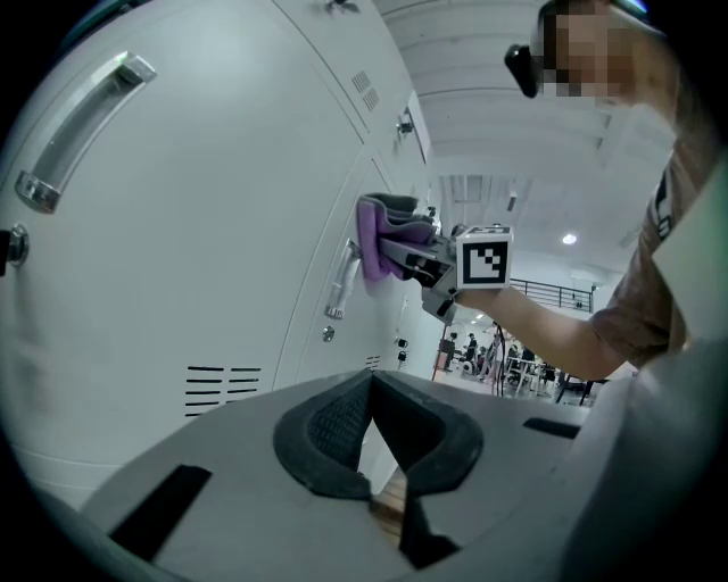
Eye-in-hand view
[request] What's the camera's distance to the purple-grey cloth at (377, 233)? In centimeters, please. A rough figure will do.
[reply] 25 centimeters
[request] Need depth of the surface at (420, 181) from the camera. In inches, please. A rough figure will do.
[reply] 18 inches
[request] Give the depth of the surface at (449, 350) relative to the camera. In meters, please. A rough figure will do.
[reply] 4.15 meters
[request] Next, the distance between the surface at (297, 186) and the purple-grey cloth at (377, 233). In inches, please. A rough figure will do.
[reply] 5 inches
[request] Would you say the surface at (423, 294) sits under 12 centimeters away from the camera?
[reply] No
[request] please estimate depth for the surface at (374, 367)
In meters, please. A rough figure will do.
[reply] 0.37 meters
